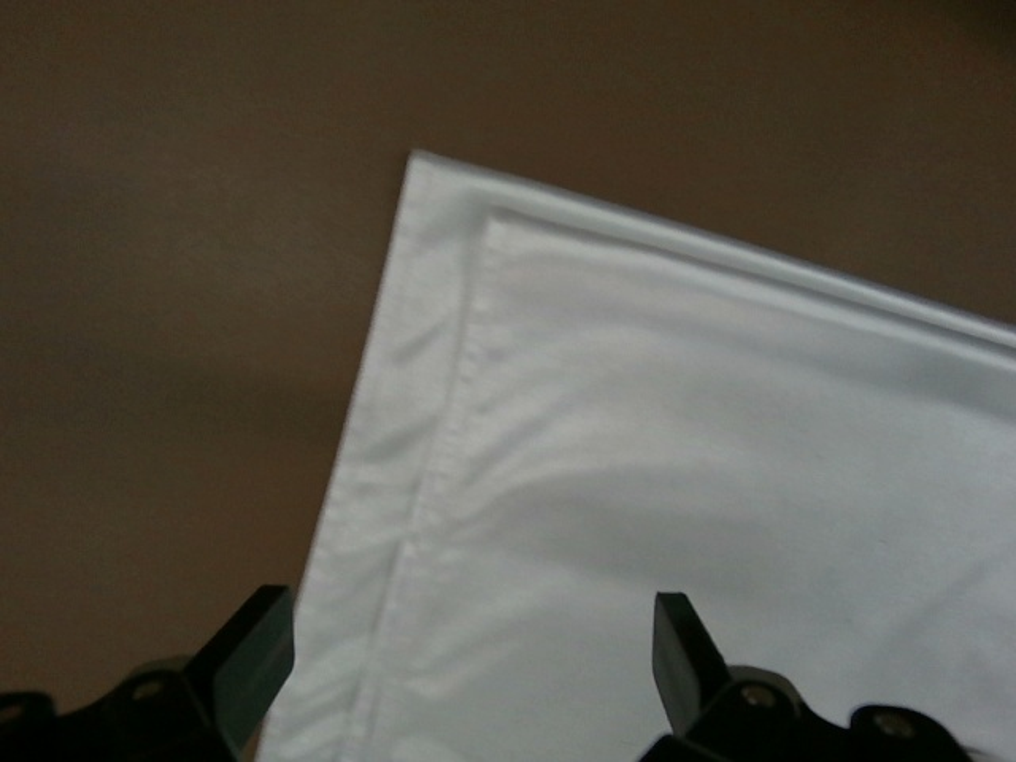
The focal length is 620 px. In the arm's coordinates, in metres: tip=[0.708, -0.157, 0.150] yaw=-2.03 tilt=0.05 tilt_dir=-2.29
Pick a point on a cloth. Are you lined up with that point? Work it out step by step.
Cloth: at (615, 405)
Where the gripper would land: (480, 480)
Gap right in the image: about 0.069 m
Gap up in the image: about 0.037 m
Image right, in the arm's axes = (cos(yaw), sin(yaw)) = (cos(-2.03), sin(-2.03)) = (-0.443, -0.896)
Image up, in the arm's axes = (-sin(yaw), cos(yaw)) = (0.896, -0.443)
Move = gap right * image right + gap up * image up = 0.069 * (-0.443, -0.896) + 0.037 * (0.896, -0.443) = (0.003, -0.078) m
Goal = tip + move = (0.708, -0.157) + (0.003, -0.078) = (0.711, -0.235) m
Distance to move = sqrt(0.003^2 + (-0.078)^2) = 0.078 m
Lined up (within 0.02 m)? 0.078 >= 0.02, so no
